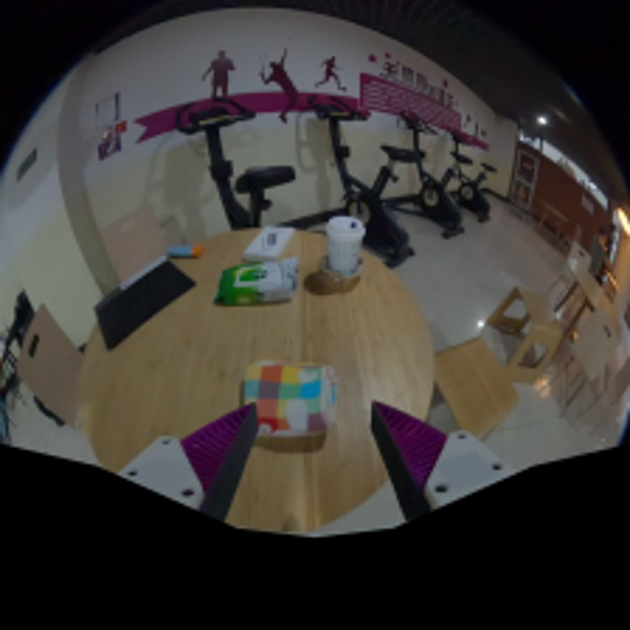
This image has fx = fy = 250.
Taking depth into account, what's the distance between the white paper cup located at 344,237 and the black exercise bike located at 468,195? about 417.1 centimetres
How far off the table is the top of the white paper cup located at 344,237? about 15.6 centimetres
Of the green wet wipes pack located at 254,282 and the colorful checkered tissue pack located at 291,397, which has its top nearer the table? the green wet wipes pack
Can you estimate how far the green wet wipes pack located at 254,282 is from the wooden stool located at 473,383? about 84.7 centimetres
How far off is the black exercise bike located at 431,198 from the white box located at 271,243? about 288.3 centimetres
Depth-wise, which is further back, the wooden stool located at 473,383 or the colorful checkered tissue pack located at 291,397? the wooden stool
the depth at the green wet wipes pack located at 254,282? about 56.6 centimetres
